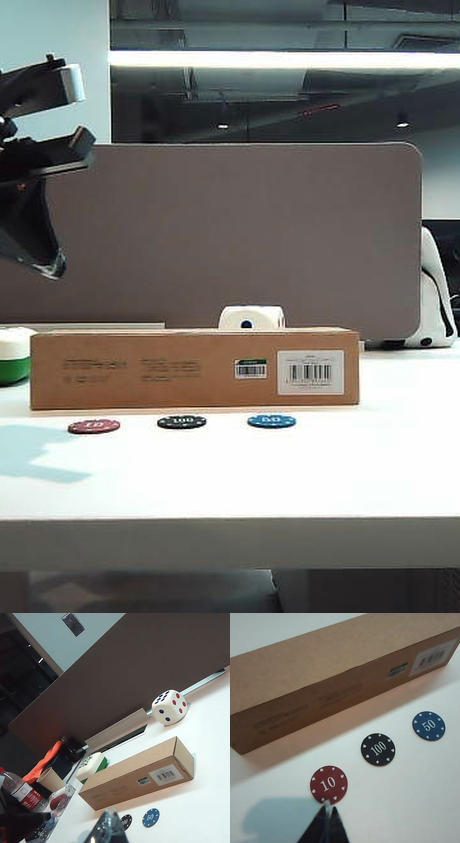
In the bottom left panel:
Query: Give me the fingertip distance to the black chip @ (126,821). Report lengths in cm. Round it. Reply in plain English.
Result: The Euclidean distance from the gripper fingertips to the black chip @ (126,821) is 39 cm.
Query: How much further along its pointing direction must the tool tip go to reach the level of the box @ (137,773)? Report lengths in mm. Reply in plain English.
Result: The gripper's remaining advance to be level with the box @ (137,773) is 275 mm.
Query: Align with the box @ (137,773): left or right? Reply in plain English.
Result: Relative to my fingers, the box @ (137,773) is on my right.
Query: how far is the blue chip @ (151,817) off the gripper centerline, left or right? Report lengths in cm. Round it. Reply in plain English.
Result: In the left-right direction, the blue chip @ (151,817) is displaced from the claw by 4 cm right.
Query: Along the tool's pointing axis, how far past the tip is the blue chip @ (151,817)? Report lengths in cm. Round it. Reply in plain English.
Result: Along the tool axis, the blue chip @ (151,817) sits beyond the tool tip by 20 cm.
